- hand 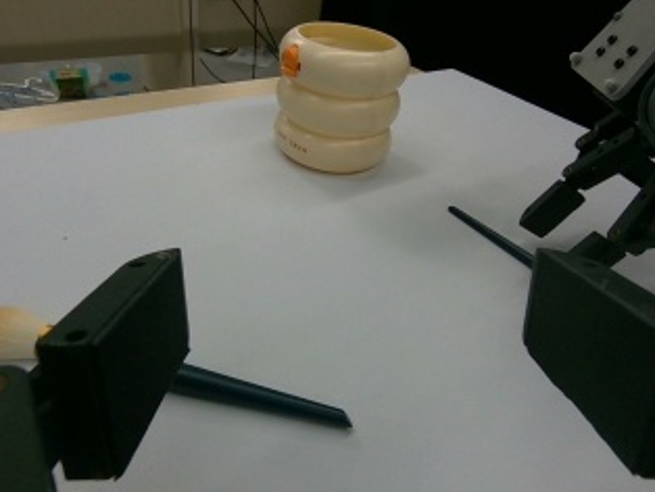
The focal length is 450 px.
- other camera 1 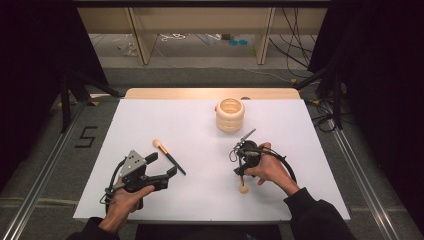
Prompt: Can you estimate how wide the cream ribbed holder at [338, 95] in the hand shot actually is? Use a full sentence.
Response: The cream ribbed holder at [338, 95] in the hand shot is roughly 9.7 centimeters across.

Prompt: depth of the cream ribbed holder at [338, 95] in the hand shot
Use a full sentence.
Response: Seen from the camera, the cream ribbed holder at [338, 95] in the hand shot lies at a depth of 33.0 centimeters.

